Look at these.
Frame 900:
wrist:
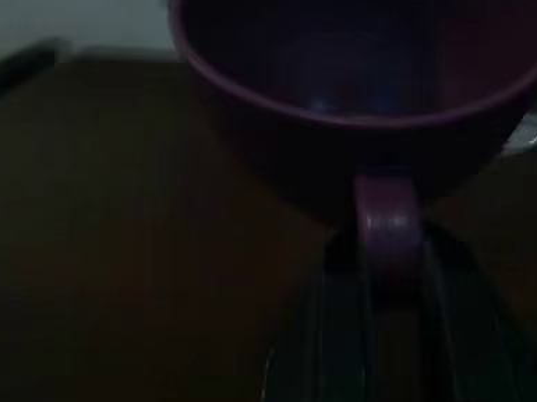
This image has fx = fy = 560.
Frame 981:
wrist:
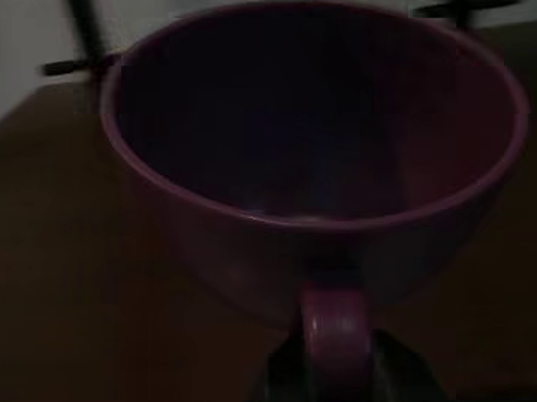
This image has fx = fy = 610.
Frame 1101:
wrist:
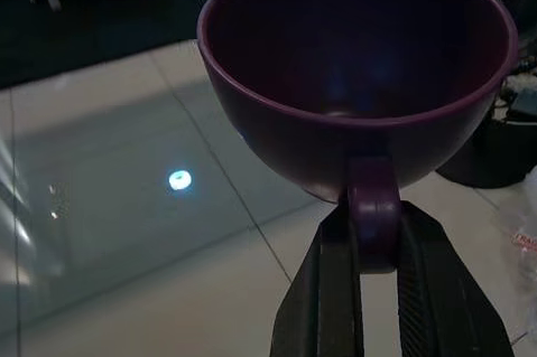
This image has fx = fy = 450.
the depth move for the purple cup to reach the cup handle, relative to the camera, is closer
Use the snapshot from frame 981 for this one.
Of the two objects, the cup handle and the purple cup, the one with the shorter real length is the cup handle.
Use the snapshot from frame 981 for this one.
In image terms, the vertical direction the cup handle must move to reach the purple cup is up.
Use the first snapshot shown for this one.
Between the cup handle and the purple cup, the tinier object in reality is the cup handle.
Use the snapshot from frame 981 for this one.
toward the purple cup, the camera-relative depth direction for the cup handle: farther
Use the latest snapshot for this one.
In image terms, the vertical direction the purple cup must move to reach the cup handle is down.
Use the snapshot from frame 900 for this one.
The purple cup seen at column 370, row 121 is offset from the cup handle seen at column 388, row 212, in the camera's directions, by 3 millimeters left, 15 millimeters up and 1 millimeter forward.
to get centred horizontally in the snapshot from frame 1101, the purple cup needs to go left.
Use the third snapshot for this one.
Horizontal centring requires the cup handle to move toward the left.
